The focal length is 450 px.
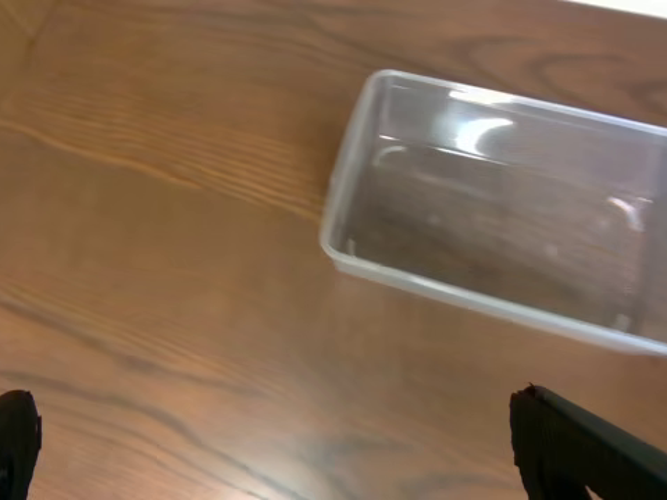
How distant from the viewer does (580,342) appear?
0.45 metres

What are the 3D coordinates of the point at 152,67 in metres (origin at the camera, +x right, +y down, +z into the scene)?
(-0.223, -0.225, 0.535)

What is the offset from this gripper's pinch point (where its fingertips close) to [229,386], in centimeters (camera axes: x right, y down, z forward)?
(-9.2, 9.9, 33.8)

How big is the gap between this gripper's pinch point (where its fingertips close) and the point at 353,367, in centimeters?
35.4

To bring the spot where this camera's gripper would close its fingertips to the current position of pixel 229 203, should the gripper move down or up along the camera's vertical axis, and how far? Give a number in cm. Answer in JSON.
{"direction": "up", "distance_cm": 8.5}

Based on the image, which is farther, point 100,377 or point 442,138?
point 442,138

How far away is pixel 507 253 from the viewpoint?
0.47 meters

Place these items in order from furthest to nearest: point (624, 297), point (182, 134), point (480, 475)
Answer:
point (182, 134), point (624, 297), point (480, 475)

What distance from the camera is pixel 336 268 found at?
1.525 feet

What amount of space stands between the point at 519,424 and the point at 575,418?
14 mm

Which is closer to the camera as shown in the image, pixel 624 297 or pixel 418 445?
pixel 418 445

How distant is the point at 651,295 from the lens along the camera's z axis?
1.502 feet

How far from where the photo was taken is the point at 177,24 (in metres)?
0.55

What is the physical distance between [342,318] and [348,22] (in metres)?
0.36

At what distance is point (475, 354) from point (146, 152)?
414 millimetres

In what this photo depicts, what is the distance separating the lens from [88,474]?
0.41 m

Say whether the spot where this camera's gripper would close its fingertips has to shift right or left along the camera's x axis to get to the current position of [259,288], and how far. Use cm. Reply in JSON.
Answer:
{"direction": "left", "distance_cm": 6.8}

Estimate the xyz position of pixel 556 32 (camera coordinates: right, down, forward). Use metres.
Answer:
(0.257, -0.252, 0.543)

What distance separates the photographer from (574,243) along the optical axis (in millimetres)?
472

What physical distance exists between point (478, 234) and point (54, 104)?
516mm

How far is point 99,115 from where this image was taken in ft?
1.70

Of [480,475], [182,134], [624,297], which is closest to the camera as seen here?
[480,475]

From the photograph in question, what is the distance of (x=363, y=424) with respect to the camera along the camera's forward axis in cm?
42.5

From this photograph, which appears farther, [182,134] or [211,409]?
[182,134]

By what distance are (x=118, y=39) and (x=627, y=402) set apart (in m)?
0.69

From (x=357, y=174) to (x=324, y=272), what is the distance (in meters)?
0.10

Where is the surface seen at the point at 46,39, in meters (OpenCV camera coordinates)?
(-0.372, -0.274, 0.549)
